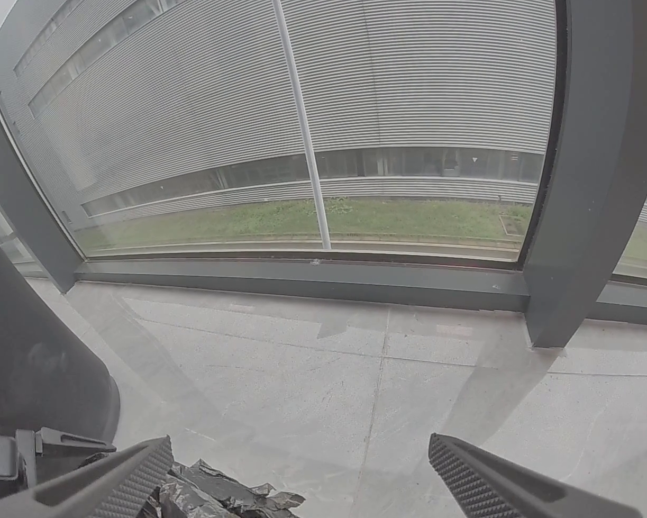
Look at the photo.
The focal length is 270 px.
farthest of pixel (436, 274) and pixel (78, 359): Pixel (436, 274)
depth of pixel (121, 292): 70.6cm
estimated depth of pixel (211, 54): 40.8cm
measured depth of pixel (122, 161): 59.5cm
